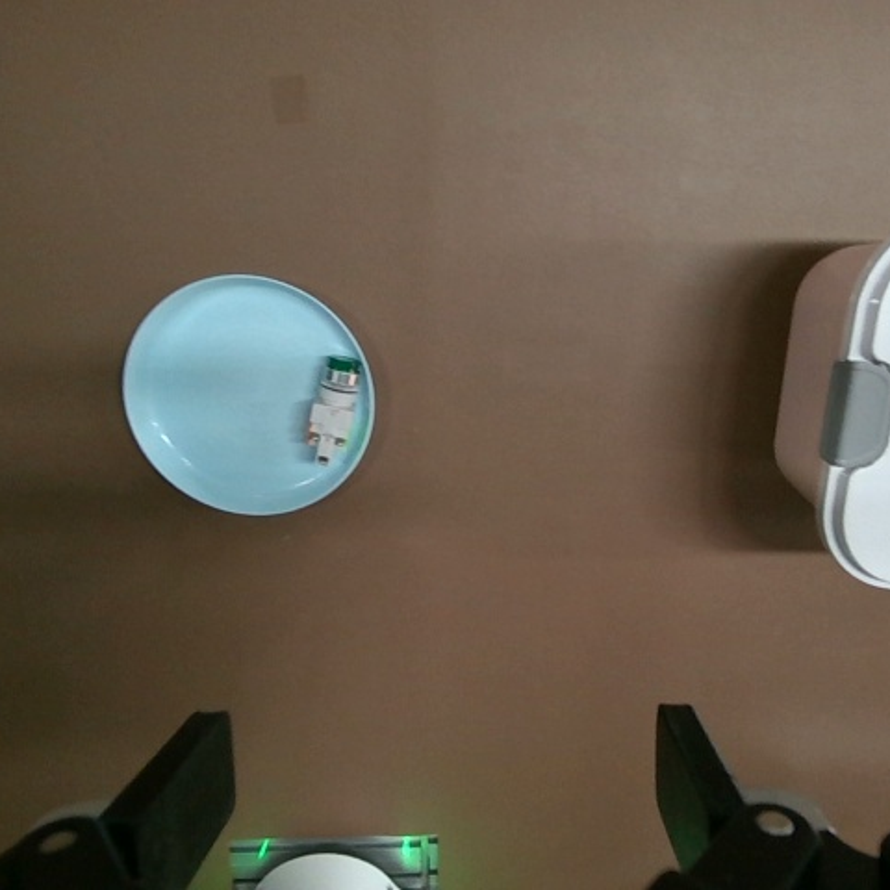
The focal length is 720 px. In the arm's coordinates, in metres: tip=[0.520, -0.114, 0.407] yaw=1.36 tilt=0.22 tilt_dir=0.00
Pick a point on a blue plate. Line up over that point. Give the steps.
Blue plate: pixel (225, 360)
Spot straight below the gripper: (454, 376)
Gap right in the picture ≈ -0.173 m
Gap up in the picture ≈ 0.019 m
Picture right, in the arm's axes = (cos(yaw), sin(yaw)) = (cos(1.36), sin(1.36)) = (0.209, 0.978)
Picture up, in the arm's axes = (-sin(yaw), cos(yaw)) = (-0.978, 0.209)
Move = gap right × picture right + gap up × picture up = -0.173 × (0.209, 0.978) + 0.019 × (-0.978, 0.209) = (-0.055, -0.165) m
Goal = tip + move = (0.520, -0.114) + (-0.055, -0.165) = (0.465, -0.279) m
Length of the move = √((-0.055)² + (-0.165)²) = 0.174 m
Lined up already (within 0.02 m)? 0.174 ≥ 0.02, so no
